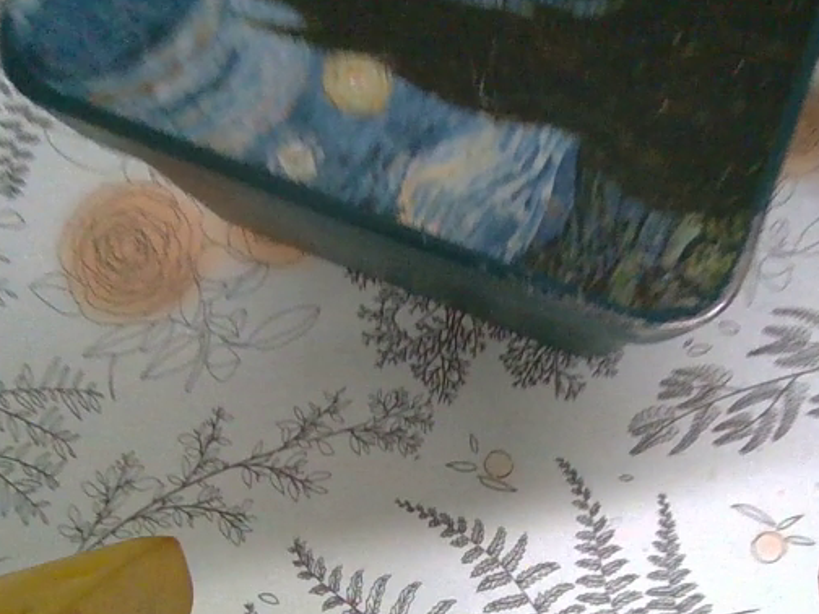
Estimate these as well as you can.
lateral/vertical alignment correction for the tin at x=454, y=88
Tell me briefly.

0.3 inches to the left and 2.5 inches up, roughly.

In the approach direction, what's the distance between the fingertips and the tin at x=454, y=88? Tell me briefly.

Roughly 1.5 inches ahead of the tips.

